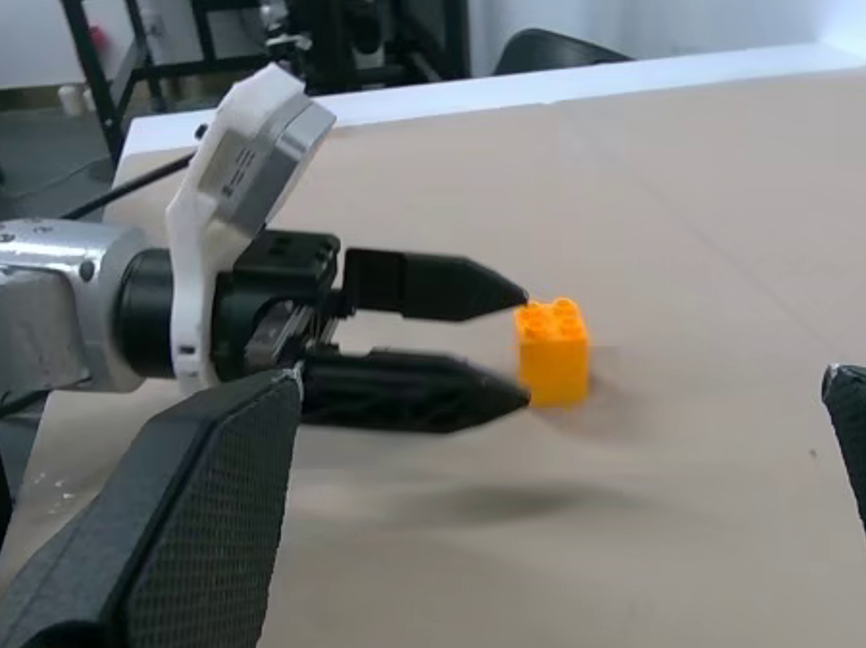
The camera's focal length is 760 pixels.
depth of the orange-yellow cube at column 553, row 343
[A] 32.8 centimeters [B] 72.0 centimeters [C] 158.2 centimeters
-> A
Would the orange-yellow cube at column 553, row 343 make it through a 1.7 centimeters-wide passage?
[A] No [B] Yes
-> A
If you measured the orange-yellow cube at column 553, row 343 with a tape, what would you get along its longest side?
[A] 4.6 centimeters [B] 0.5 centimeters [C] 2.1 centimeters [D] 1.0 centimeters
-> A
